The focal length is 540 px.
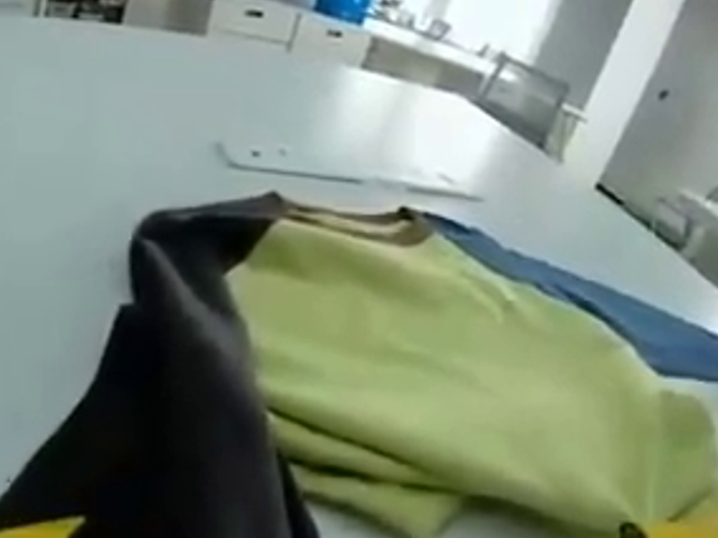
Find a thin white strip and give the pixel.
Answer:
[347,170]

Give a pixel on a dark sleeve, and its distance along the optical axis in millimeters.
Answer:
[188, 524], 140 millimeters

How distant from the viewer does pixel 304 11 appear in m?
2.237

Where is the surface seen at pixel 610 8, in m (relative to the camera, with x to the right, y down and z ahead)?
(2.076, -2.199, 3.694)

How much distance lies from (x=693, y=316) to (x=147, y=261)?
58.7cm

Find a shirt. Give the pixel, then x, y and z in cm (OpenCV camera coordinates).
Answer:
[638,327], at (25.4, 4.9, 43.4)

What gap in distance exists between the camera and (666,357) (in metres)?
0.407

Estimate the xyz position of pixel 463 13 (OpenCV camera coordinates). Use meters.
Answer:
(1.175, -2.891, 5.439)

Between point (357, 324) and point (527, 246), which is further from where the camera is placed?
point (527, 246)

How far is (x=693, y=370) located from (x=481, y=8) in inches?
228.12

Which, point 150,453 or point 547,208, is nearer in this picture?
point 150,453

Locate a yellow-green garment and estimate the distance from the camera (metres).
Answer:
(461,385), 0.274 metres

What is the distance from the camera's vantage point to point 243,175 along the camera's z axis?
418 millimetres

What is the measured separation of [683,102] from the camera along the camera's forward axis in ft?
13.907

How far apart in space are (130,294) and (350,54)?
2.442m

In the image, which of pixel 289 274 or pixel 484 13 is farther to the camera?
pixel 484 13

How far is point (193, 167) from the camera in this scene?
1.312ft

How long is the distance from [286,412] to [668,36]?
16.979 ft

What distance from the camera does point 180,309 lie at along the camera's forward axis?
8.23 inches

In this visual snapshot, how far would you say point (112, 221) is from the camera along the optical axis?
30.0 cm

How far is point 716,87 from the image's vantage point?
395.8cm
